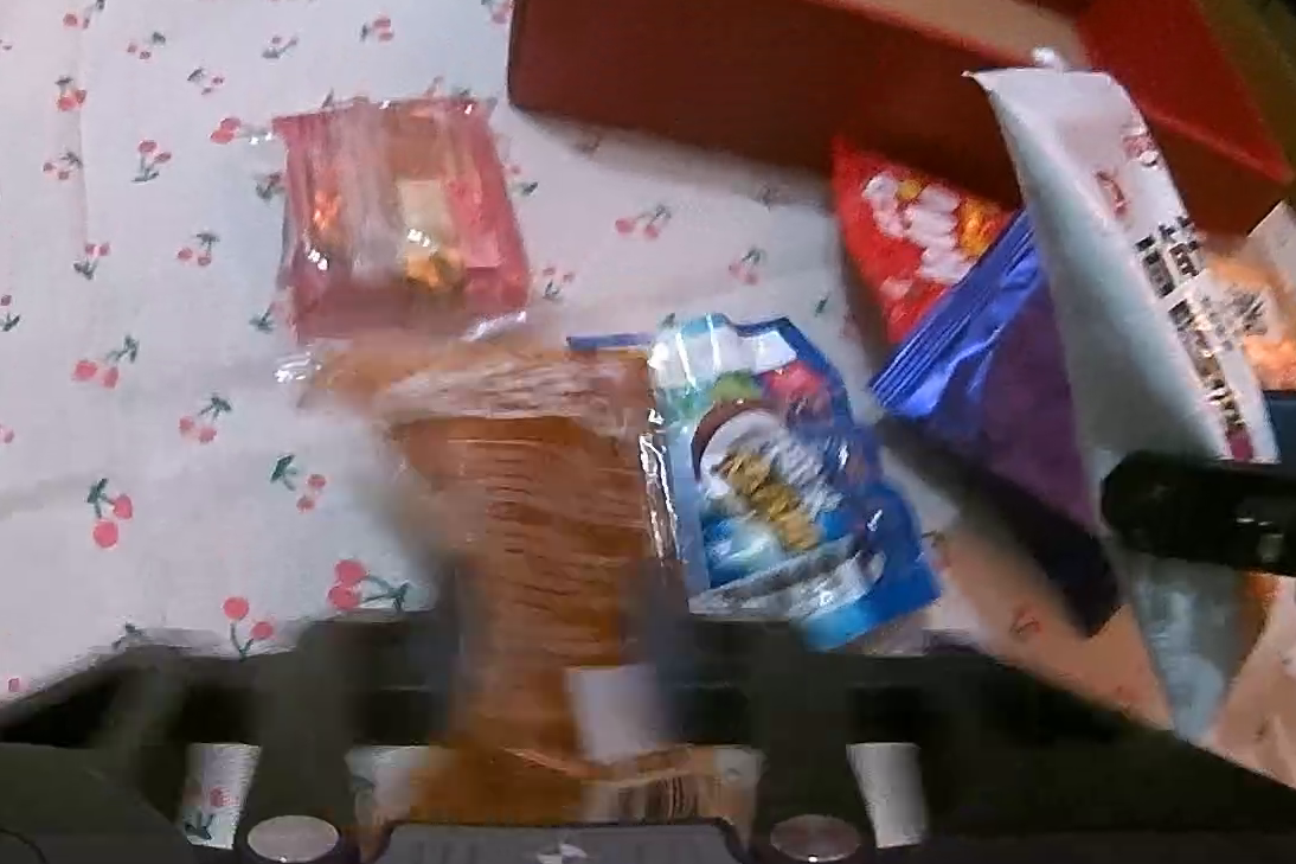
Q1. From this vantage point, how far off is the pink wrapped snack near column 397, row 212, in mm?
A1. Roughly 218 mm.

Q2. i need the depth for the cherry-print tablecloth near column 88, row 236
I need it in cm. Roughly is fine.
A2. The camera is 23 cm from the cherry-print tablecloth near column 88, row 236.

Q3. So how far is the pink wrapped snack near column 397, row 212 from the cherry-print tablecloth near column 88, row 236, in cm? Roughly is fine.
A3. About 10 cm apart.

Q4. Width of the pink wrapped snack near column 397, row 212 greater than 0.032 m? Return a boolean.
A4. True

